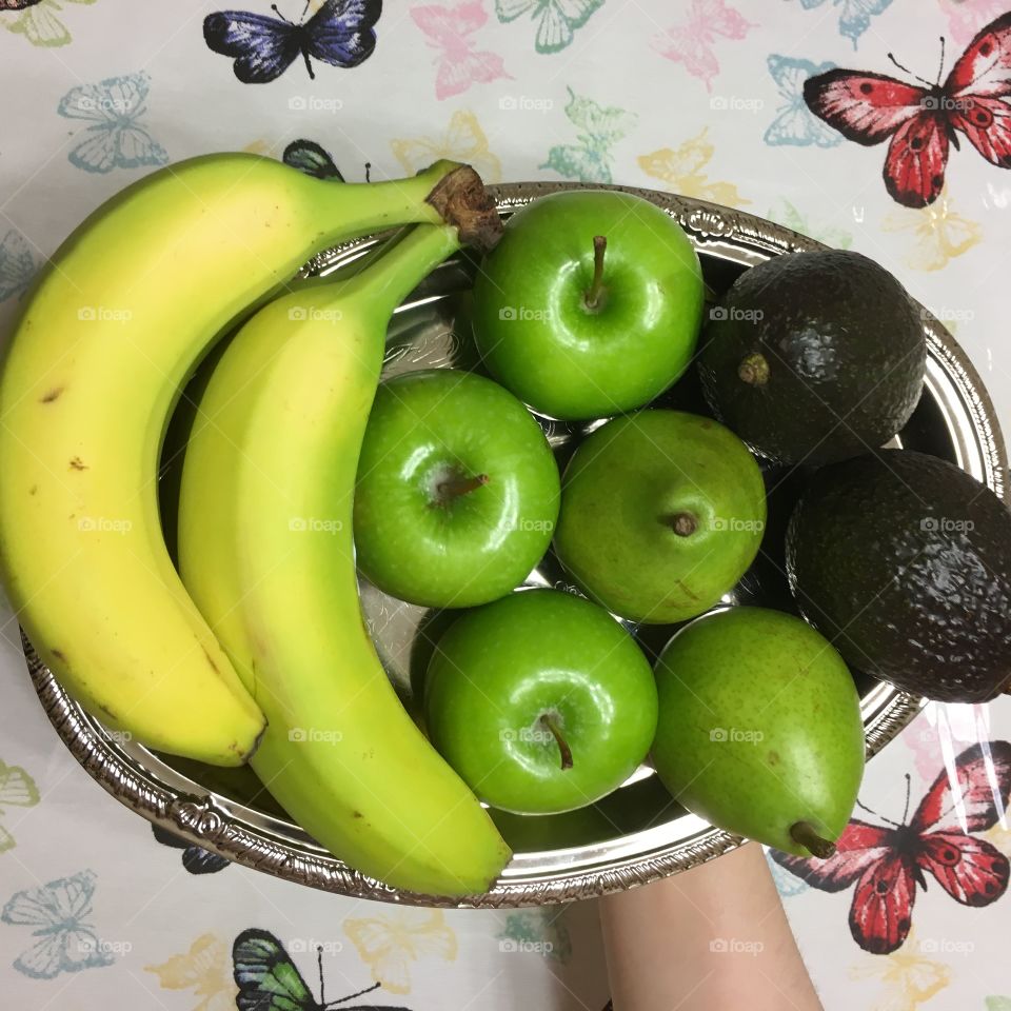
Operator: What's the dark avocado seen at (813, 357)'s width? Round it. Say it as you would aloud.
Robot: seven centimetres
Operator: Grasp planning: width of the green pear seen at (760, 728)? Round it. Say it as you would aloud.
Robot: seven centimetres
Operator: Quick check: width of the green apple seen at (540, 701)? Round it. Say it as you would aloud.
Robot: seven centimetres
